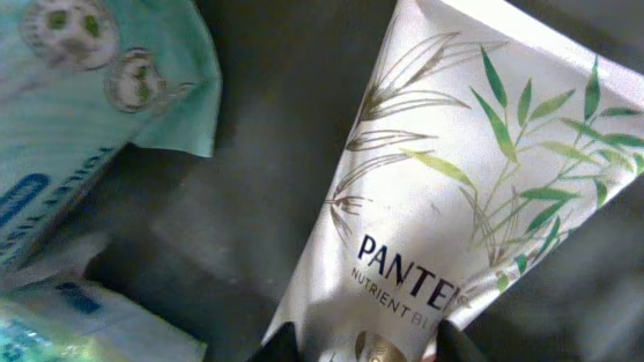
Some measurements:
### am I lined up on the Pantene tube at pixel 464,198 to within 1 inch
no

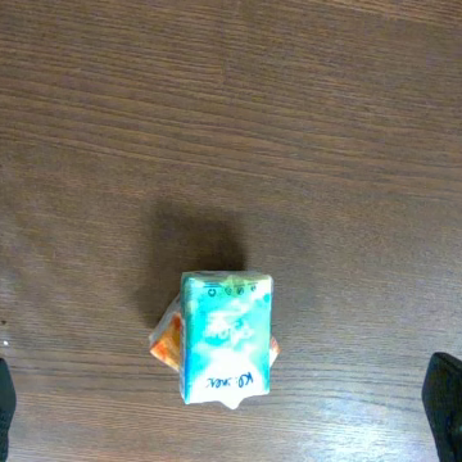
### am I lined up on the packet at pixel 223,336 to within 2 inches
no

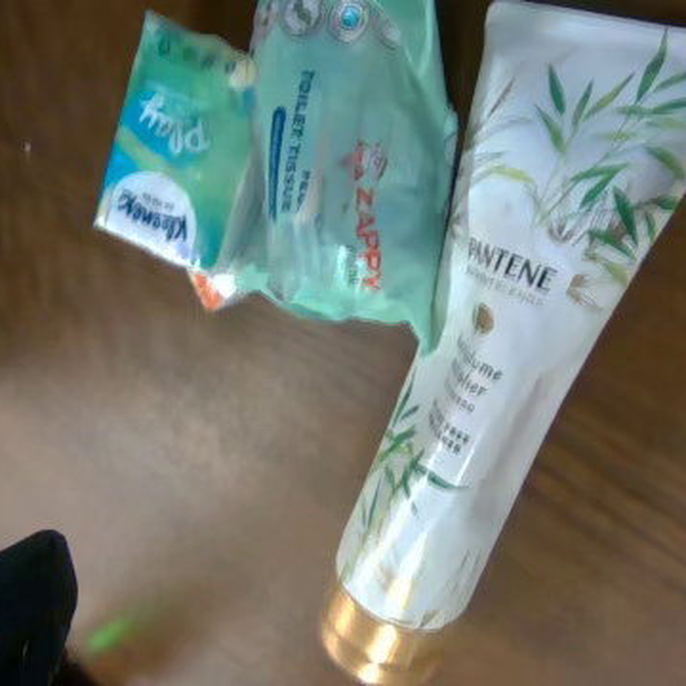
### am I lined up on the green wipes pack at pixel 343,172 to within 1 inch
no

